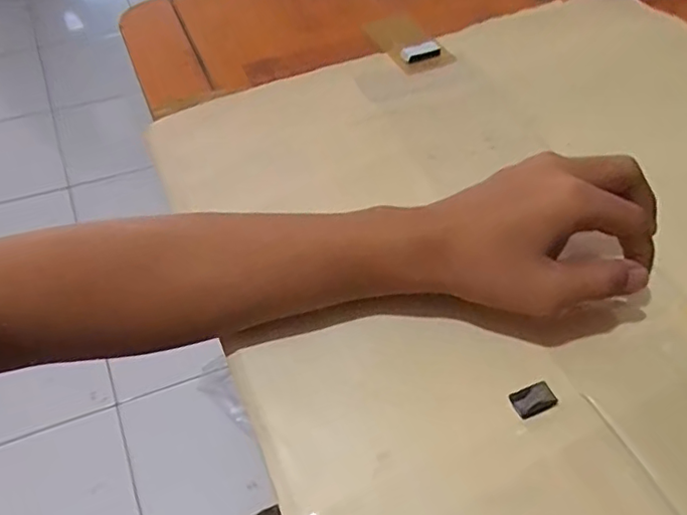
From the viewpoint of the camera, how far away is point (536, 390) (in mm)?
307

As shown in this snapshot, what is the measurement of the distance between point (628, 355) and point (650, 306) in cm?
3.9

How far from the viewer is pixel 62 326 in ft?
0.957

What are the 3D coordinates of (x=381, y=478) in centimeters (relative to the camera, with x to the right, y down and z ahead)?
(1.8, 10.4, 28.1)

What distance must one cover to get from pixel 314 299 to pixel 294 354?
33mm

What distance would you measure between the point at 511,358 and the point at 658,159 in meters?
0.235

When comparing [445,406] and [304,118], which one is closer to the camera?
[445,406]

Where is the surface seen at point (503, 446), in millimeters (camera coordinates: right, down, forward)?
(78, 92, 290)

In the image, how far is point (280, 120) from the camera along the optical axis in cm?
41.0

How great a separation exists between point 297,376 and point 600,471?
156 millimetres

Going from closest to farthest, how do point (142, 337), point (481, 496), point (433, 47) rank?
point (481, 496)
point (142, 337)
point (433, 47)

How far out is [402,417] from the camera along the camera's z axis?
0.300 m

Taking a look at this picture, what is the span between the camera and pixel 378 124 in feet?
1.401

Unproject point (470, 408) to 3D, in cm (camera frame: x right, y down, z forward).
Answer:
(6.4, 7.6, 30.1)

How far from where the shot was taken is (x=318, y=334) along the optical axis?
1.071 ft

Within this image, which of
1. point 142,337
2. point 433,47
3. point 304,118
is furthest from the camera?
point 433,47

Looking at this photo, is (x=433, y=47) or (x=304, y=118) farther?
(x=433, y=47)

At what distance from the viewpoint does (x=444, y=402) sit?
30.4cm

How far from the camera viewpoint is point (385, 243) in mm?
303

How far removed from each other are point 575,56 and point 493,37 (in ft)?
0.232

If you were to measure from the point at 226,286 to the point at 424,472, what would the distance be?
0.132 metres

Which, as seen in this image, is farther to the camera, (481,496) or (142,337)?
(142,337)

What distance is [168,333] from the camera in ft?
1.011
